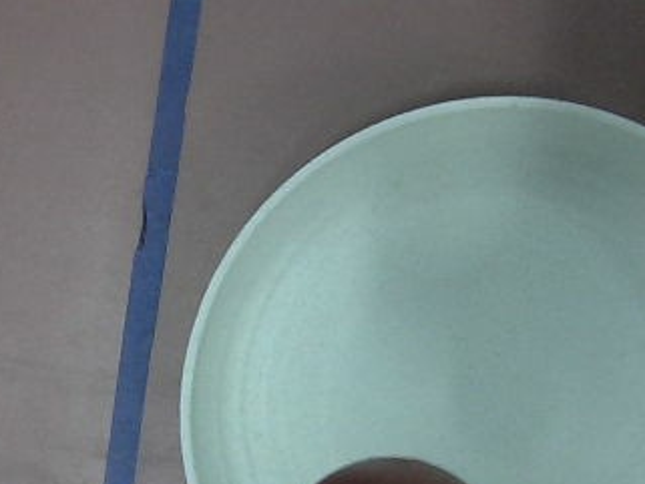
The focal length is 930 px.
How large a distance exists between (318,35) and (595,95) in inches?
3.60

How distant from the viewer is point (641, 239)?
0.985 ft

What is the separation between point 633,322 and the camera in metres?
0.304

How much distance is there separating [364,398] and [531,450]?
0.060m

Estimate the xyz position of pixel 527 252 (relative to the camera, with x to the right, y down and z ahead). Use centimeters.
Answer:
(6.7, 0.3, 30.4)

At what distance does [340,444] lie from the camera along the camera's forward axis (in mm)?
310

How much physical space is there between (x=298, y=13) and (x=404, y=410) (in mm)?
134

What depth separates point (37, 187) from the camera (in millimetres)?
311

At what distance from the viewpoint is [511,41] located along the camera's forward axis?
0.992 ft

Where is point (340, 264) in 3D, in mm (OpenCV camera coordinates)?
(6, 7, 304)

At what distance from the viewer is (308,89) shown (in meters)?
0.306

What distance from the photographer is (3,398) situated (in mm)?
317

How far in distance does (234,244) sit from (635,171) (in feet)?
0.417

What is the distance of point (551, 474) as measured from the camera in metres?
0.309

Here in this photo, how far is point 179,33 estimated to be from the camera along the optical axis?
0.306 meters

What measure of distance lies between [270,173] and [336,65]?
0.041m

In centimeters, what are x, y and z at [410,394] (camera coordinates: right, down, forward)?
(3.0, 5.1, 30.8)

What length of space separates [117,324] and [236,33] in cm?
10.3
